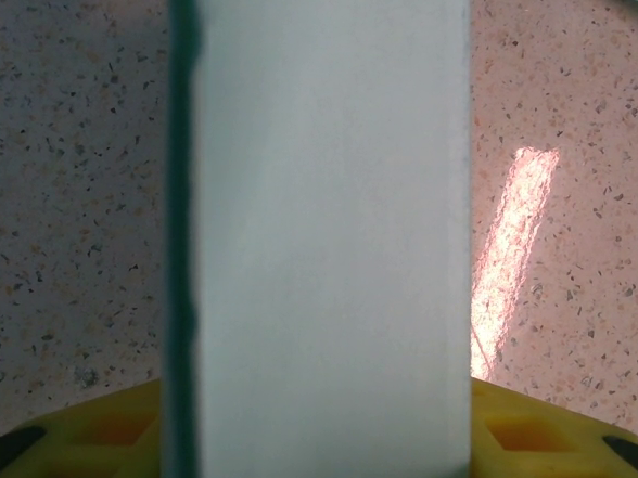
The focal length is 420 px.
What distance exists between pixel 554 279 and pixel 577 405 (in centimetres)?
5.1

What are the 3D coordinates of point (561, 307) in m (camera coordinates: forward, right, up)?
(0.169, 0.097, -0.027)

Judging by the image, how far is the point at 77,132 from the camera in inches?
6.02

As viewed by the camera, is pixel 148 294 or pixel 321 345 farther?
pixel 148 294

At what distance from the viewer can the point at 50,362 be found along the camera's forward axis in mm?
151

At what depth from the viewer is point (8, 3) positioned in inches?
5.96

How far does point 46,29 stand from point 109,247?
0.275ft

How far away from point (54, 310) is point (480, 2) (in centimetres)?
20.2

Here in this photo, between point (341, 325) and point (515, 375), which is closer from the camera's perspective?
point (341, 325)

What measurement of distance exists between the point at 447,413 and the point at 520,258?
129 millimetres

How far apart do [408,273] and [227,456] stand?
32 mm

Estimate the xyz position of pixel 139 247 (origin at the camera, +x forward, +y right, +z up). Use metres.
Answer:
(0.154, -0.066, -0.003)

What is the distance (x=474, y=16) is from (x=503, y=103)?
1.45 inches

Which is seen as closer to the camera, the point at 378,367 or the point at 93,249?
the point at 378,367

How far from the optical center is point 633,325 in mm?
171

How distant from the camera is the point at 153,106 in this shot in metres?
0.155

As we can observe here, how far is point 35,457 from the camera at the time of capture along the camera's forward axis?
0.057m

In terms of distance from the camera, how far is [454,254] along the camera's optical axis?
56mm

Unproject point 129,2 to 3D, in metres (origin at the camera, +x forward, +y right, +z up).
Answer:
(0.155, -0.071, 0.089)

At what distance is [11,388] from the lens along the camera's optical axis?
0.490ft

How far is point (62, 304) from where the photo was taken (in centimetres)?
15.1
